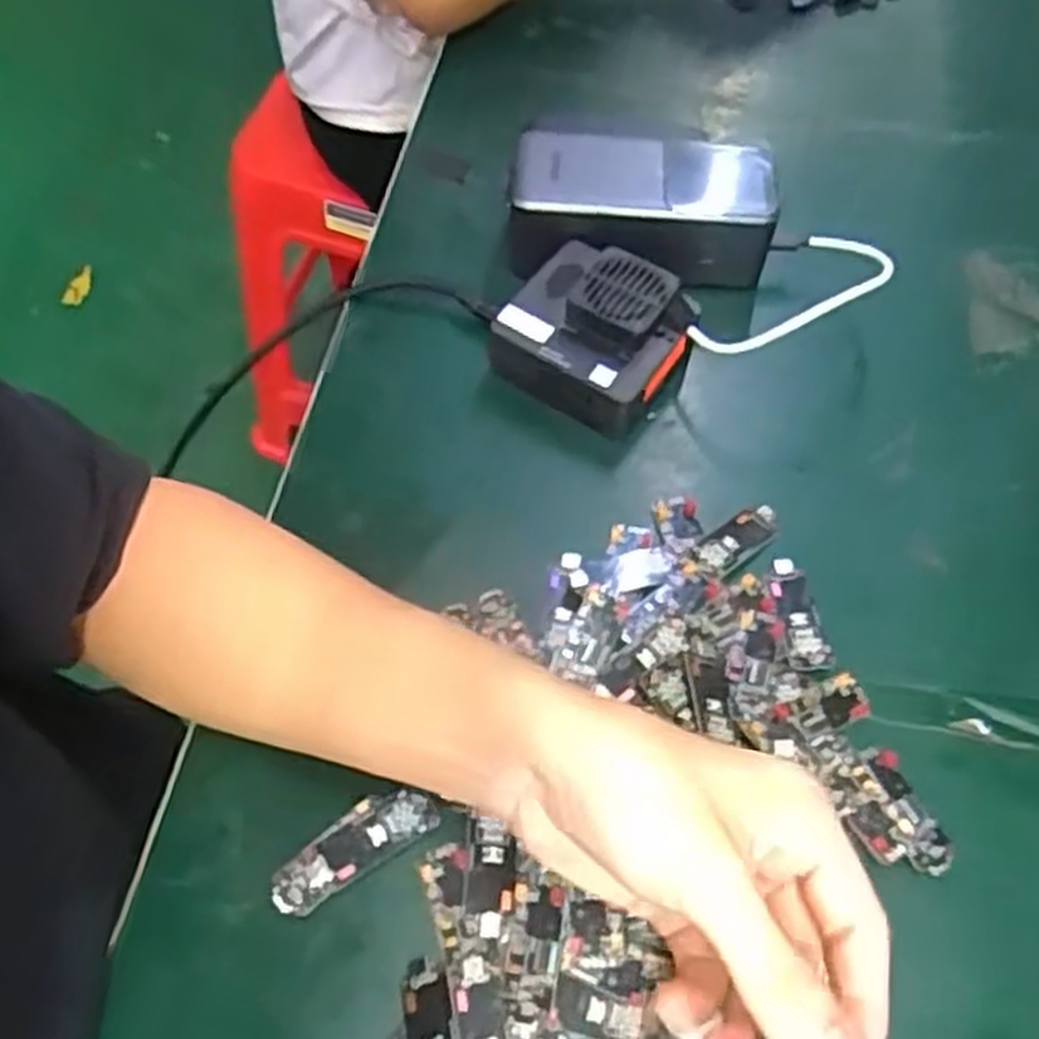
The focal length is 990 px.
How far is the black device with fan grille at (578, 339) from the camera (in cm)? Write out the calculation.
Edge pixels: (498, 307), (658, 400)
Physical span ~ 8.8 cm
Apparent span = sqrt((658 - 498)**2 + (400 - 307)**2) = 185 px
Depth = focal length * physical span / apparent span = 990 * 8.8 / 185 = 47.1 cm
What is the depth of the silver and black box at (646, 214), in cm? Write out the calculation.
Edge pixels: (508, 200), (778, 218)
Physical span ~ 13.8 cm
Apparent span = sqrt((778 - 508)**2 + (218 - 200)**2) = 271 px
Depth = focal length * physical span / apparent span = 990 * 13.8 / 271 = 50.4 cm
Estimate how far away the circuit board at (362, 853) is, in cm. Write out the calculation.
Edge pixels: (272, 906), (431, 798)
Physical span ~ 7.2 cm
Apparent span = sqrt((431 - 272)**2 + (906 - 798)**2) = 192 px
Depth = focal length * physical span / apparent span = 990 * 7.2 / 192 = 37.1 cm
